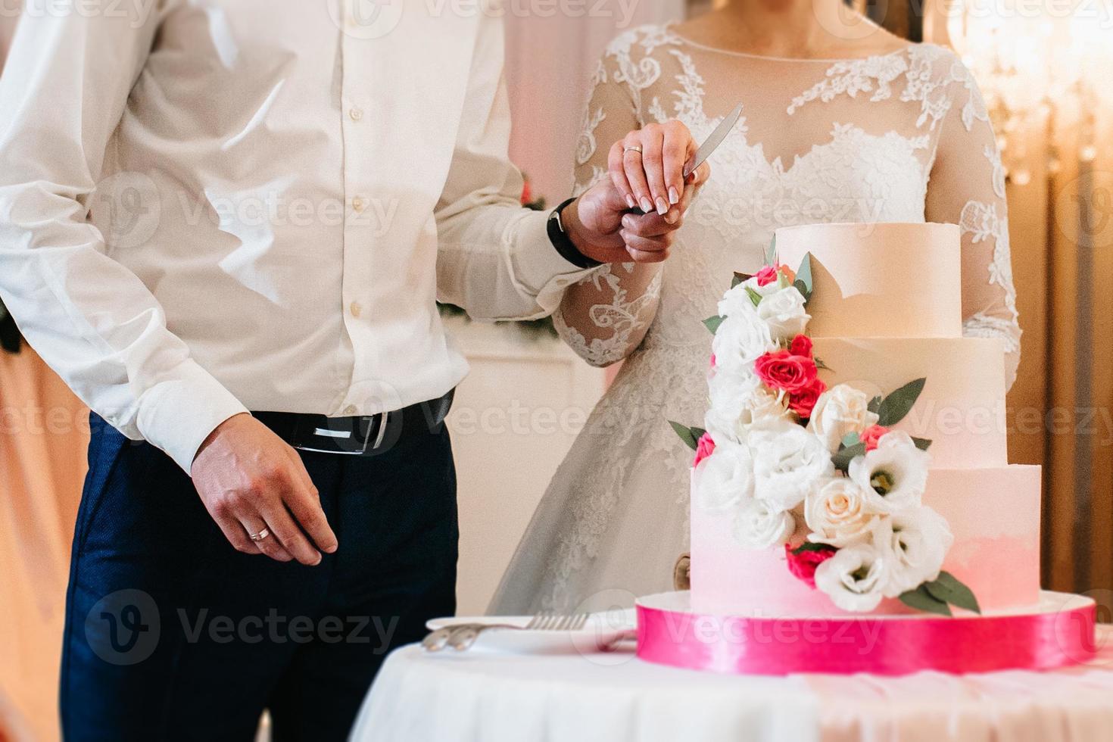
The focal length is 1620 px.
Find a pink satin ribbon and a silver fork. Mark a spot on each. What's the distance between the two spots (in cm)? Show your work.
Pink satin ribbon: pixel (865, 643), depth: about 136.4 cm
Silver fork: pixel (473, 631), depth: about 146.5 cm
Difference in the image plane: about 33.5 cm
Depth difference = 146.5 - 136.4 = 10.1 cm
Straight-line distance = sqrt(difference in the image plane^2 + depth difference^2) = sqrt(33.5^2 + 10.1^2) = 35.0 cm
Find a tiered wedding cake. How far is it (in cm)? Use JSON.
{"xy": [858, 478], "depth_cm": 140.5}
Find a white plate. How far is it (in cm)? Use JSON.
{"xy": [546, 641], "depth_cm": 146.0}
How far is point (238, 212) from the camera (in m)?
1.827
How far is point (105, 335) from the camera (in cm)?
165.0
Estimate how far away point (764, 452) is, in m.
1.453
